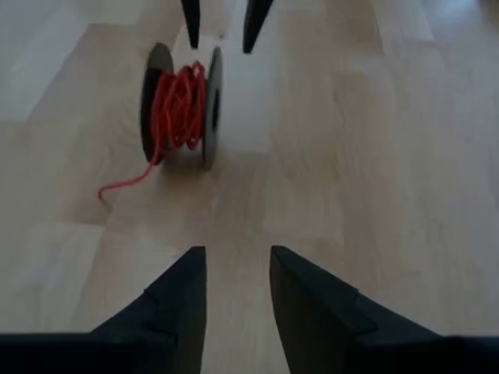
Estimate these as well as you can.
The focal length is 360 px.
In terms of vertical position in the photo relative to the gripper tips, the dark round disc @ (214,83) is further up.
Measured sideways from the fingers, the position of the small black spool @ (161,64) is 3.4 cm to the left.
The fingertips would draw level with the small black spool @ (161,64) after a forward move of 10.9 cm.
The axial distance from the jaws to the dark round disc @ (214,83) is 10.4 cm.
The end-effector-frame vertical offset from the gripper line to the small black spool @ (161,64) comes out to 5.6 cm up.
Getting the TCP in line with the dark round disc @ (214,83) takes 0.6 cm to the left and 4.7 cm up.
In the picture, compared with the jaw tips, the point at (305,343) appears lower.
